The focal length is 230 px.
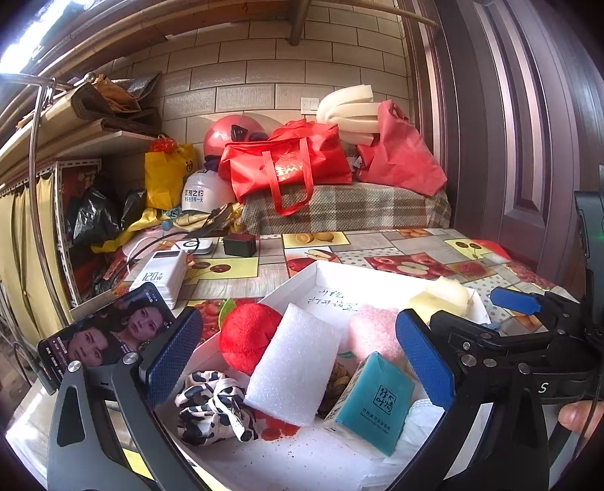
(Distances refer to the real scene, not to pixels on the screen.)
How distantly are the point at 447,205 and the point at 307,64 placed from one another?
874 mm

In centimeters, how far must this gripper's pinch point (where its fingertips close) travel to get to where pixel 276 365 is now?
4.7

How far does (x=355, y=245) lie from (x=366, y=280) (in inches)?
8.82

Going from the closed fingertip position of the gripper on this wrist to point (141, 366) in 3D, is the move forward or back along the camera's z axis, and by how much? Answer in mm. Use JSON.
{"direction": "back", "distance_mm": 71}

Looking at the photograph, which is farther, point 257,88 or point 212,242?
point 257,88

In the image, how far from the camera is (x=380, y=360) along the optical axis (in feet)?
0.498

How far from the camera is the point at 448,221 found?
2.410 feet

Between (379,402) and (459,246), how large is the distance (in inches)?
21.42

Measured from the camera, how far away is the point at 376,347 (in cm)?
17.5

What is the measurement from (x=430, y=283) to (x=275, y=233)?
21.12 inches

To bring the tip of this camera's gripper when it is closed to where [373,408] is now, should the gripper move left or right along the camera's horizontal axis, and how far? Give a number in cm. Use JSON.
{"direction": "right", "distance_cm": 4.8}

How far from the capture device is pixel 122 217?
2.214 feet

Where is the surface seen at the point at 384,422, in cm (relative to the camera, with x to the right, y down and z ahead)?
(5.5, 11.2, 11.0)

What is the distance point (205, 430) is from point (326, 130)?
2.494ft

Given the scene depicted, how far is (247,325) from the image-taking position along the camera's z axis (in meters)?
0.167

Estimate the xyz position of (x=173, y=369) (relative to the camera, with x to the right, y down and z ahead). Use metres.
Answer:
(-0.049, 0.048, 0.072)

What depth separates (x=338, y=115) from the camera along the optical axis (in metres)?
0.709

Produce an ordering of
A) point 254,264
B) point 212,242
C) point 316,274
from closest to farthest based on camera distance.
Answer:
1. point 316,274
2. point 254,264
3. point 212,242

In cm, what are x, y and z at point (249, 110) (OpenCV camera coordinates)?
(-22.1, -61.2, 89.4)

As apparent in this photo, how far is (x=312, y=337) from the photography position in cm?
16.8

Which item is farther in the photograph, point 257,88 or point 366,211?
point 257,88

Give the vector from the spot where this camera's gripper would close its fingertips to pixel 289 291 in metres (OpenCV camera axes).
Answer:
(-0.012, 0.020, 0.161)

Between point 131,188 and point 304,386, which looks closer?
point 304,386

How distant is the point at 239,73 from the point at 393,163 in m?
0.798

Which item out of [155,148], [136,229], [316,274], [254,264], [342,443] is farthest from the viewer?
[136,229]

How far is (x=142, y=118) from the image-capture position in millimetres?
689

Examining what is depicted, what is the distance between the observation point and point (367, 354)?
0.174 m
